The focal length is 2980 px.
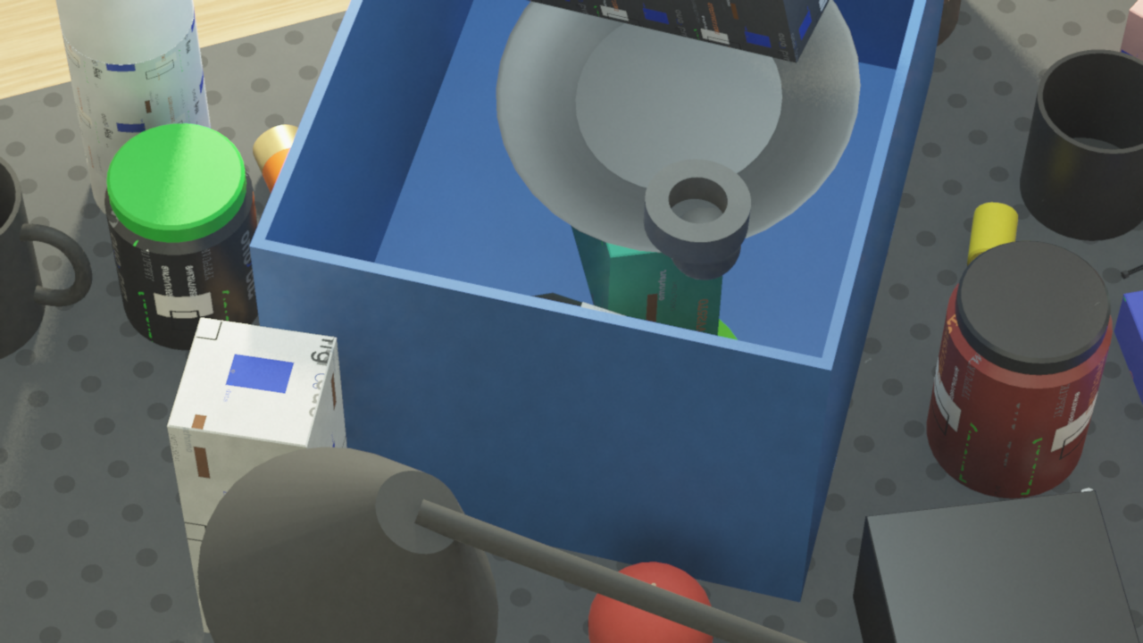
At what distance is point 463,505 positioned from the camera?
5.419 feet

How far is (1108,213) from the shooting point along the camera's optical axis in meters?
1.77

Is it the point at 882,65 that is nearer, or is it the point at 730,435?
the point at 730,435

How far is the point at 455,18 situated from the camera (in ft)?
6.10

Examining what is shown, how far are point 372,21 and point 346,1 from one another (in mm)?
1293

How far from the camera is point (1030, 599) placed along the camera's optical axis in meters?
1.55

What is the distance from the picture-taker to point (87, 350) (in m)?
1.74

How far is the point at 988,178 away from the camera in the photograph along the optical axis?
1822mm

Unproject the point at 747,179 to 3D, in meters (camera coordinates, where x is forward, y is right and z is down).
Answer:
(1.673, 0.099, -0.079)

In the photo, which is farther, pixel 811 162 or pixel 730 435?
pixel 811 162

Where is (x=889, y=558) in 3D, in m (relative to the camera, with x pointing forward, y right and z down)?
(1.561, 0.167, 0.124)

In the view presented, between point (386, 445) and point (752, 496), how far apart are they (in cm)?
20.4

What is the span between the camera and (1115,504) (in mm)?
1682

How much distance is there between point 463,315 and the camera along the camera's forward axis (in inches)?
59.39

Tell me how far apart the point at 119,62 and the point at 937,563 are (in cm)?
53.3

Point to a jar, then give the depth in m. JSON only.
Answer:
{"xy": [181, 232], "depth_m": 1.650}

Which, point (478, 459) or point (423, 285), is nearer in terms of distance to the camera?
point (423, 285)

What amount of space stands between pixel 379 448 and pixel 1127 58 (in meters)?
0.51
